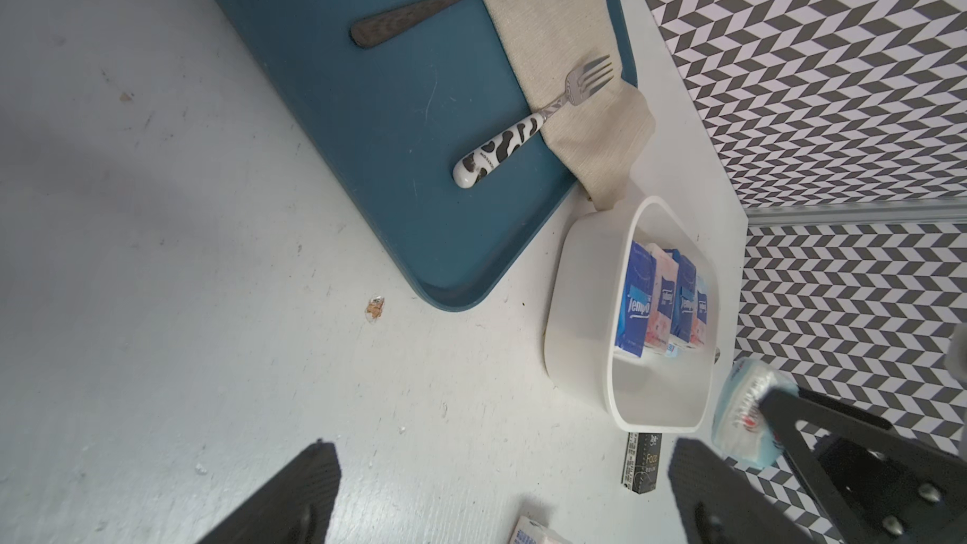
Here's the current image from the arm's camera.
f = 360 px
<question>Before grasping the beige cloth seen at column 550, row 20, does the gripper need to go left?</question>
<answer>no</answer>
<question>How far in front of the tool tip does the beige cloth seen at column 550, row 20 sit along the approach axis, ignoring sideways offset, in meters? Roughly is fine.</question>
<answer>0.25 meters</answer>
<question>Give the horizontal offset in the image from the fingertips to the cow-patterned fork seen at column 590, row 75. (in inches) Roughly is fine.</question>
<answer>right by 4 inches</answer>
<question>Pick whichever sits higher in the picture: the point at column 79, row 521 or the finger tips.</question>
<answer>the finger tips</answer>
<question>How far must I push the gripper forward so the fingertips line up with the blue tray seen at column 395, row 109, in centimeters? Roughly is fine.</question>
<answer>14 centimeters</answer>
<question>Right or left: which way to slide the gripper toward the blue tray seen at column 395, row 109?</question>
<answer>left</answer>
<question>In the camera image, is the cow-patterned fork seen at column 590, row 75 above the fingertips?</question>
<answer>yes</answer>
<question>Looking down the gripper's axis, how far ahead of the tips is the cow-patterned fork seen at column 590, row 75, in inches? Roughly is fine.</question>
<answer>10 inches</answer>
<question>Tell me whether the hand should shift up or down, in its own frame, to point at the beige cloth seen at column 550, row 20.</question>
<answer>up</answer>
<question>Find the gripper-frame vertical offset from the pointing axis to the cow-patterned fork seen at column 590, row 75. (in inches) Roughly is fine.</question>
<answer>up by 3 inches</answer>
